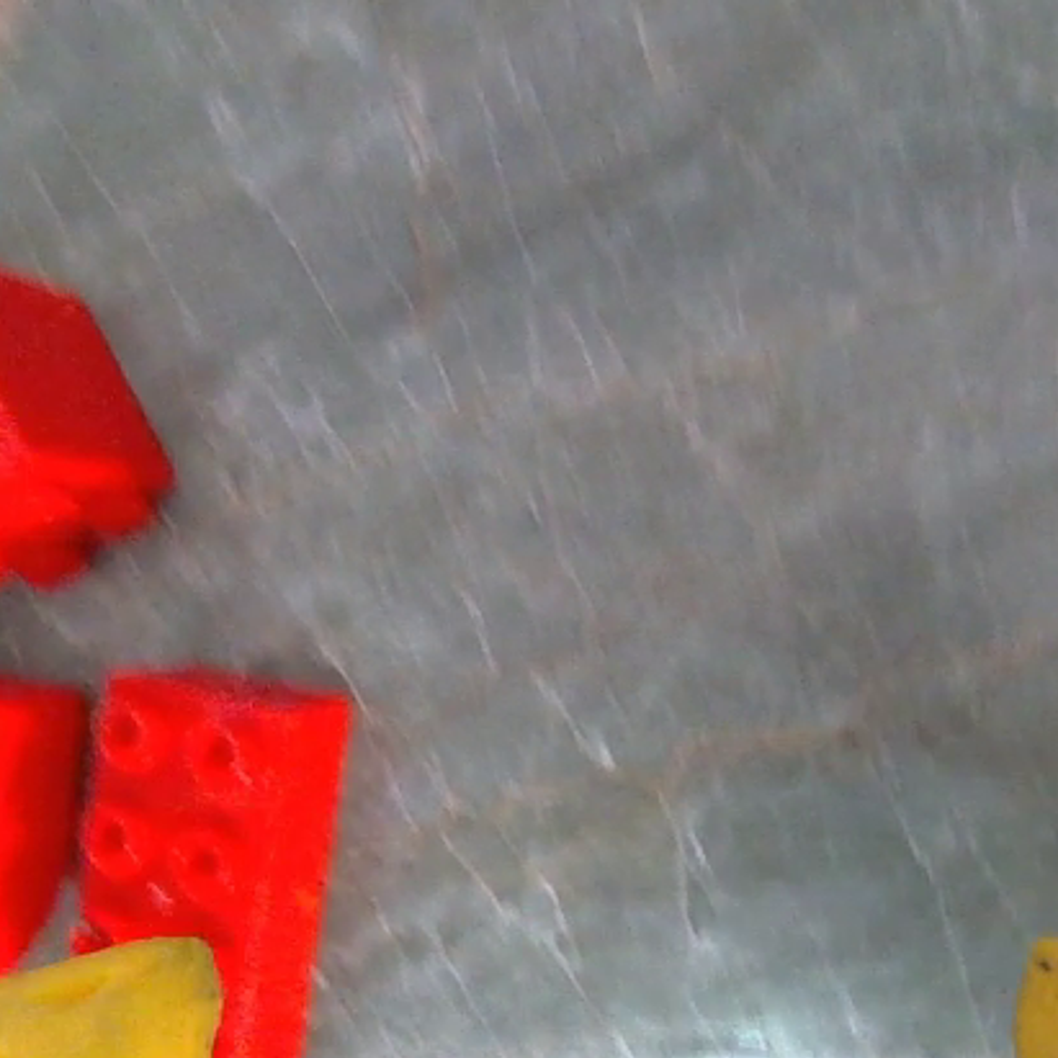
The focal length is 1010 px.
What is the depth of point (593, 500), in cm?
15.1
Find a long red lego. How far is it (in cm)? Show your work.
Position in the image: (207, 837)
Edges: (81, 877), (320, 912)
Span in the image = sqrt((320 - 81)^2 + (912 - 877)^2) = 242 px
Physical span: about 3.6 cm
Depth = focal length * physical span / span in the image = 1010 * 3.6 / 242 = 15.0 cm
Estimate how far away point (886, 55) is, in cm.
13.9
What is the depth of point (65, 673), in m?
0.176
